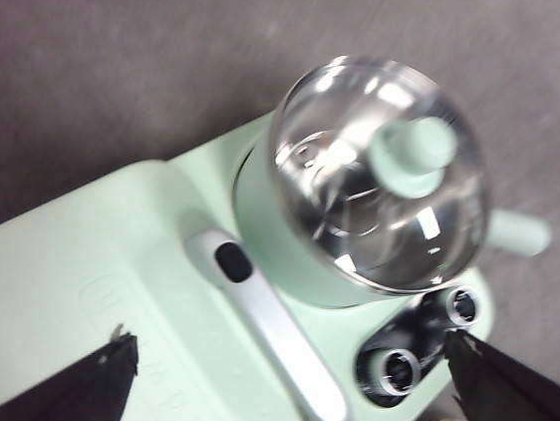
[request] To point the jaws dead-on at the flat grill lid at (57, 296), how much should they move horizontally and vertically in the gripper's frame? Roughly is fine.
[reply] Move the gripper 130 mm left and 46 mm down.
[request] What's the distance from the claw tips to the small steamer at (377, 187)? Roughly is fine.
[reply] 167 mm, roughly.
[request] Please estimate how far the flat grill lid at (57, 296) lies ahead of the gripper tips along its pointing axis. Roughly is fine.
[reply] Around 116 mm to go.
